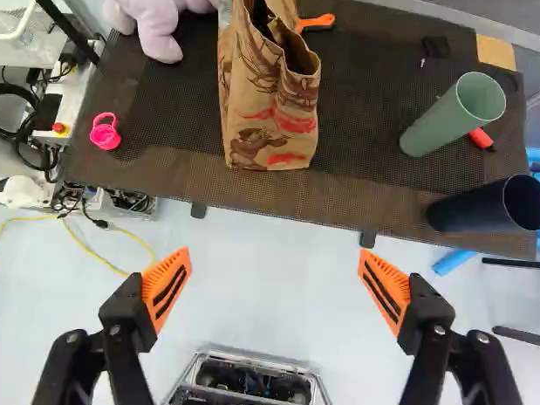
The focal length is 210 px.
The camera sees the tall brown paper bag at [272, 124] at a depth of 27.4 centimetres.
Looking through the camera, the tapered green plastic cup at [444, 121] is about 36.3 centimetres away.
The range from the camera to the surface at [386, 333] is 98.5 centimetres.
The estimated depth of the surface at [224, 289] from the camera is 102.1 centimetres.
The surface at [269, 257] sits 105.8 centimetres from the camera.
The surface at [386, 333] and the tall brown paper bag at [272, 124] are 118.2 centimetres apart.
